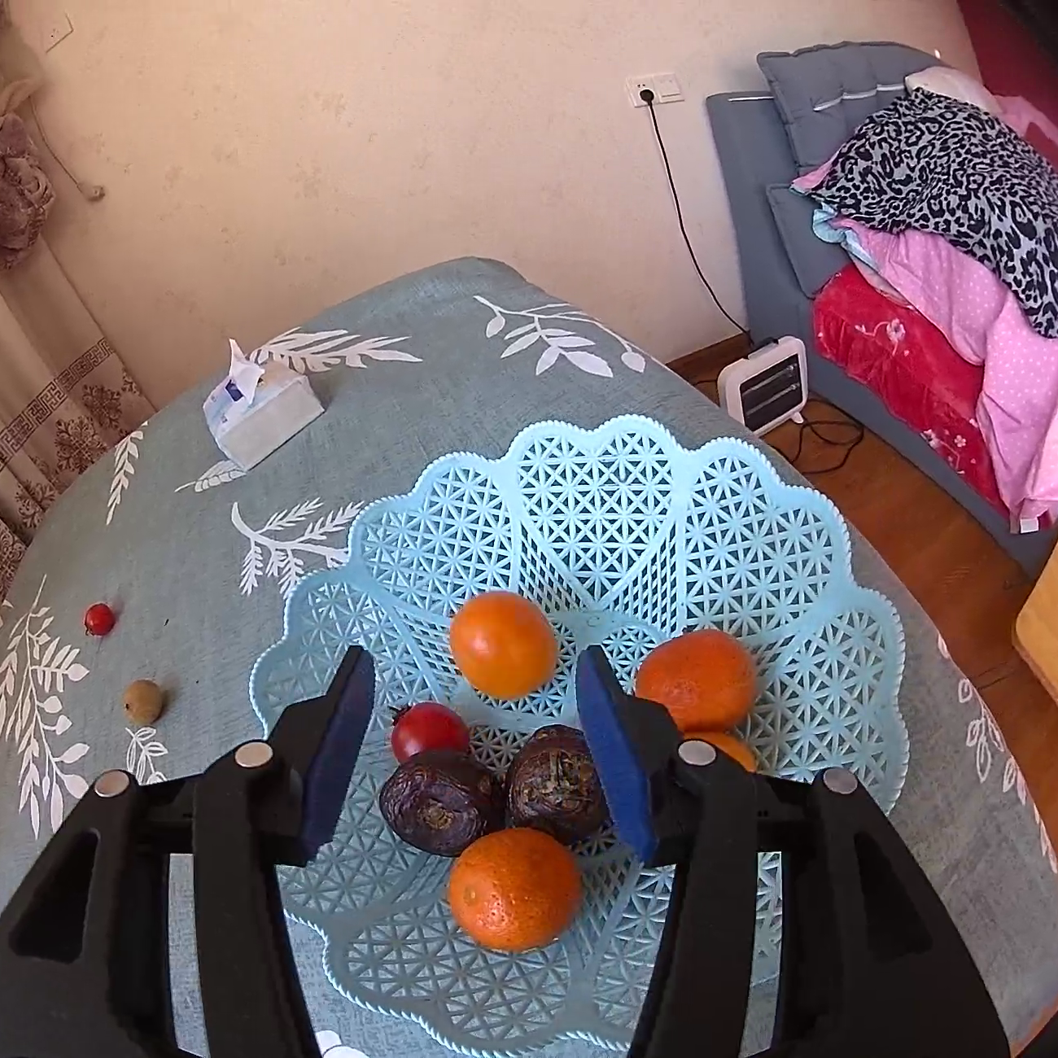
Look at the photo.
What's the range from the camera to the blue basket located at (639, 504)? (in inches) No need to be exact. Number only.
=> 8
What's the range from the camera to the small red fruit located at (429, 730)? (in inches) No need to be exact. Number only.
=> 7
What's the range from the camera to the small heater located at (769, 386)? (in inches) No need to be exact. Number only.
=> 43
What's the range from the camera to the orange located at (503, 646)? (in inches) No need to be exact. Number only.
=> 6
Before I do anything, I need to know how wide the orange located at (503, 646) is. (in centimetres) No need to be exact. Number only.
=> 4
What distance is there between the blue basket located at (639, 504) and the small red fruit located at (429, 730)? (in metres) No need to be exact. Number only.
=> 0.12
